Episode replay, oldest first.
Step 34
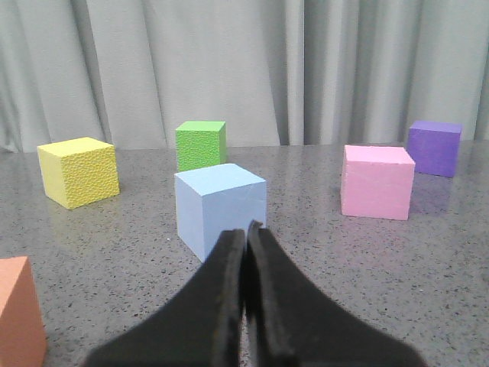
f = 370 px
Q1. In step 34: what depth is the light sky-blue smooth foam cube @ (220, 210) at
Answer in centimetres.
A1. 29.5

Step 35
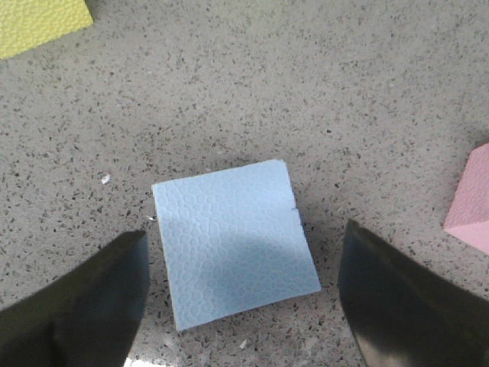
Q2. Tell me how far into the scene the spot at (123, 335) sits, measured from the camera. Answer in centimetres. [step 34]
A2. 6.2

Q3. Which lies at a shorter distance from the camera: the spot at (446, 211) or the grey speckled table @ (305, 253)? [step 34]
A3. grey speckled table @ (305, 253)

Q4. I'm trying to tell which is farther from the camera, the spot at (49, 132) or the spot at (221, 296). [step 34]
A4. spot at (49, 132)

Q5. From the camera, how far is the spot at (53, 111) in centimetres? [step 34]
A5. 60.0

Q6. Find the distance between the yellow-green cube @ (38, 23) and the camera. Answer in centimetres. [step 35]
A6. 22.3

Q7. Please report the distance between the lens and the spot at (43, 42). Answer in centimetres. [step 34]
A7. 56.5

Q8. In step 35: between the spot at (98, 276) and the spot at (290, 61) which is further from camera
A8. spot at (290, 61)

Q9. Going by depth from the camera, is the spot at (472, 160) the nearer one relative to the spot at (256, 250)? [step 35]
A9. No.

